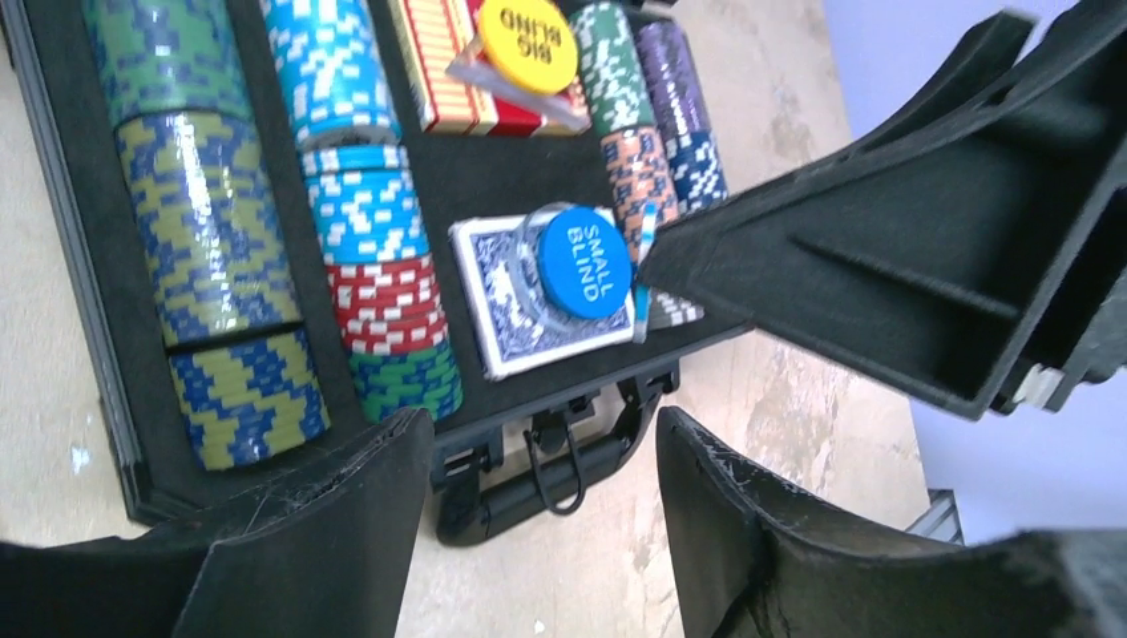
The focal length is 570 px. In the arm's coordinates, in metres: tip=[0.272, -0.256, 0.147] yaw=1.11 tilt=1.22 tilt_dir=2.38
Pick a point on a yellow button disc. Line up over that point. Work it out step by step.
Yellow button disc: pixel (541, 32)
Spot straight below the gripper: (408, 439)
Error right in the picture ≈ 0.032 m
Error up in the picture ≈ 0.179 m
Picture right, in the arm's axes = (cos(yaw), sin(yaw)) = (cos(1.11), sin(1.11)) = (0.445, 0.896)
Picture up, in the arm's axes = (-sin(yaw), cos(yaw)) = (-0.896, 0.445)
Move = error right × picture right + error up × picture up = 0.032 × (0.445, 0.896) + 0.179 × (-0.896, 0.445) = (-0.146, 0.108) m
Target = tip + move = (0.272, -0.256) + (-0.146, 0.108) = (0.126, -0.148) m
Length of the move = √((-0.146)² + 0.108²) = 0.182 m
Lined up to begin with (within 0.02 m)? 0.182 ≥ 0.02, so no
